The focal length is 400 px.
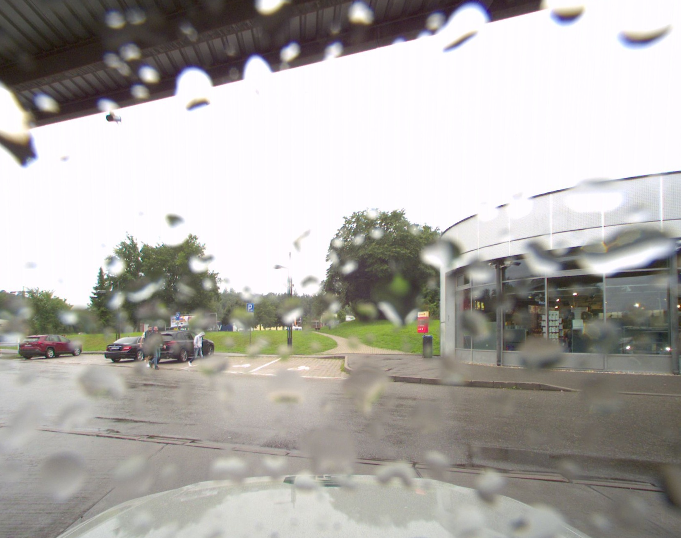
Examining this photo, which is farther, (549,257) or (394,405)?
(549,257)

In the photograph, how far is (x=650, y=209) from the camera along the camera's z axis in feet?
38.9

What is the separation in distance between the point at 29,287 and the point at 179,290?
37347 mm

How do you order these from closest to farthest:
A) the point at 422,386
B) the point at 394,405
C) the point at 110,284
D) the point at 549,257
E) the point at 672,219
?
the point at 394,405
the point at 422,386
the point at 672,219
the point at 549,257
the point at 110,284

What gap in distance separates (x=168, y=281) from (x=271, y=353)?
34.0 meters

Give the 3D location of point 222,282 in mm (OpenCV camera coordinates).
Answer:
(-16561, 1913, 54444)

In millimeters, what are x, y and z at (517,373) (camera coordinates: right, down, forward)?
(4852, 2881, 11082)

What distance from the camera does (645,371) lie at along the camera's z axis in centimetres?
1156

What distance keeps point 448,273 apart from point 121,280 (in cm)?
4603

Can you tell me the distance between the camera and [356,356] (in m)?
18.2

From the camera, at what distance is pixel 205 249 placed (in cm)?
5559

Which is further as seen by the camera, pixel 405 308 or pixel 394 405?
pixel 405 308

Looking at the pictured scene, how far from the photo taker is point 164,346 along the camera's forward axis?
16432 mm

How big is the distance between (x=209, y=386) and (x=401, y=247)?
34545 millimetres

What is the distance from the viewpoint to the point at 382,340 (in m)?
27.2

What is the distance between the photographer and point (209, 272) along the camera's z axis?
5596 cm

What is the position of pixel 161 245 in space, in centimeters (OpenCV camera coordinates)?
(-2722, -348, 5930)

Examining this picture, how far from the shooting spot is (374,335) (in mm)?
29454

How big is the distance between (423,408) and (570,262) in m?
10.4

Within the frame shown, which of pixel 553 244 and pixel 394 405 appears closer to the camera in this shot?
pixel 394 405

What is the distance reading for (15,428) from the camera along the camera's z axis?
553 cm

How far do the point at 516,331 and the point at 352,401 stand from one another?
8.69m

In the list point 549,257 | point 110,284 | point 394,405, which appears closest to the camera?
point 394,405
